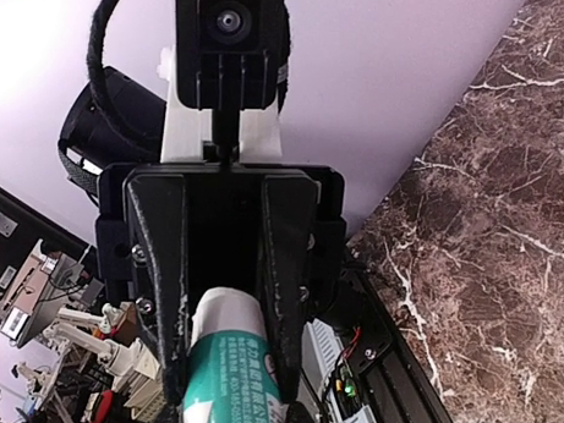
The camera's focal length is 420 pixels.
Find the depth of the point at (411, 405). In centimeters, please. A rough figure will do. Don't use digits.
Forty-two centimetres
need distance the point at (141, 388) to the point at (350, 234)
In centimeters, please. A rough figure will do. Don't use digits.
Fifty-three centimetres
is the point at (350, 309) closer than 100 centimetres to the camera
(yes/no)
Yes
depth check: the point at (397, 23) beyond the point at (141, 388)? (yes/no)
No
